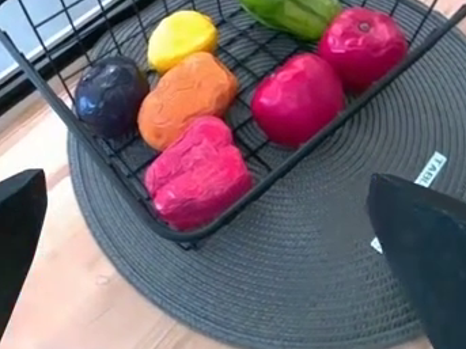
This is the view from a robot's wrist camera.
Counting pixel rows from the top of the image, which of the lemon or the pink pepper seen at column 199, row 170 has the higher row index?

the pink pepper

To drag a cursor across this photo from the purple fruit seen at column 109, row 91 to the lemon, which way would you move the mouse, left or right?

right

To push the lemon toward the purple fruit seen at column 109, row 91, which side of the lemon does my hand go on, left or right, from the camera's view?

right

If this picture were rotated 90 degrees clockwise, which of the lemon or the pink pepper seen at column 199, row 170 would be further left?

the pink pepper

